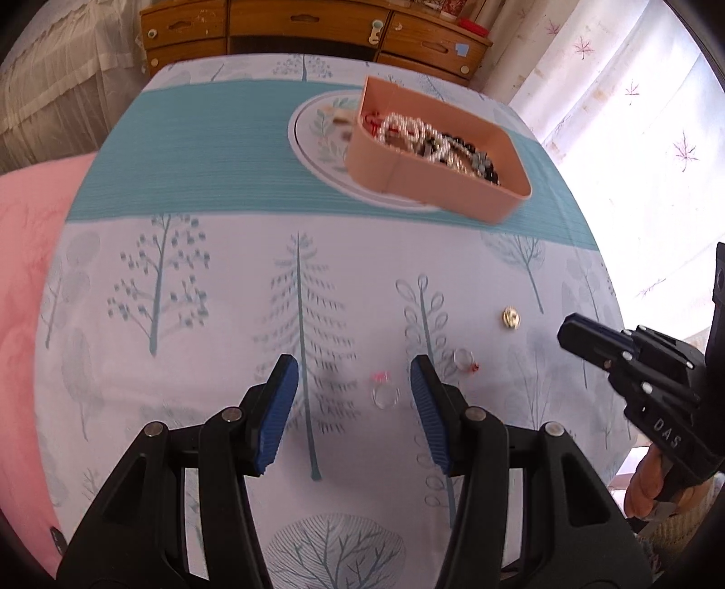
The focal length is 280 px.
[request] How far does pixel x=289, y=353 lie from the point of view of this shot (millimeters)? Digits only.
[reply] 163
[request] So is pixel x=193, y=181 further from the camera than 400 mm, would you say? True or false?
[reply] False.
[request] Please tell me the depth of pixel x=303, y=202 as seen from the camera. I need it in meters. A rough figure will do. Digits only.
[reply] 0.21
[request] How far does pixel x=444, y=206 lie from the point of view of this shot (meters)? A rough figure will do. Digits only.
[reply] 0.24
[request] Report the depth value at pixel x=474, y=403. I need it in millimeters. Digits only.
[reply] 175
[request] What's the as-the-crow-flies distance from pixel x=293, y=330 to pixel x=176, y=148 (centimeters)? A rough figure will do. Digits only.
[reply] 21
